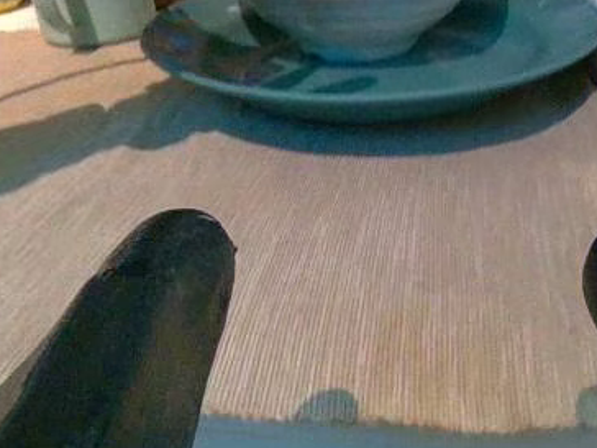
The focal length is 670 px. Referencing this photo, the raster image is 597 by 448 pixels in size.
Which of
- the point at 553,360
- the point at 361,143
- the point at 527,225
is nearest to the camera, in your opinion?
the point at 553,360

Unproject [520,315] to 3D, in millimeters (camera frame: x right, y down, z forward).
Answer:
(61, 25, 178)

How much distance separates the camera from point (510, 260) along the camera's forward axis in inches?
7.85

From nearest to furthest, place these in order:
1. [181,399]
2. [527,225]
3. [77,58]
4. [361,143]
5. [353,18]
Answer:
[181,399] < [527,225] < [361,143] < [353,18] < [77,58]

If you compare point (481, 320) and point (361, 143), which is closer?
point (481, 320)

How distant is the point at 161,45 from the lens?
329 millimetres

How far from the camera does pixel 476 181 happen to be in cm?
24.1

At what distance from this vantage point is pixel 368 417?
15.6 cm

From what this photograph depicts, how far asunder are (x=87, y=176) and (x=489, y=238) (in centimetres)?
15.9

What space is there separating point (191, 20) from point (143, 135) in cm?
10.1

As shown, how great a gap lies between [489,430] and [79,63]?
338 mm

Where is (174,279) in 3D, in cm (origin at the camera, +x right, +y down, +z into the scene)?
(-1.5, 0.7, 8.3)

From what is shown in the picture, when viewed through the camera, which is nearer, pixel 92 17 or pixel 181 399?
pixel 181 399

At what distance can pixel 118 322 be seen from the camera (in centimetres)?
7.3

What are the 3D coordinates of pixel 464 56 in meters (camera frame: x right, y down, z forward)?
(0.089, -0.090, 0.345)

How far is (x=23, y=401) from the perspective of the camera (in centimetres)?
6.4

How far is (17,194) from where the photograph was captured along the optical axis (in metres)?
0.262

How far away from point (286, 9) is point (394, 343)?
19.9cm

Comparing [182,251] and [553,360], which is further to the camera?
[553,360]

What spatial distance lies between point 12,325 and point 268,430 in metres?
0.082

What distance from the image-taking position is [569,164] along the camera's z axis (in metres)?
0.245

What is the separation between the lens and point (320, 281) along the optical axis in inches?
7.84

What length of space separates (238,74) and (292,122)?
58 millimetres
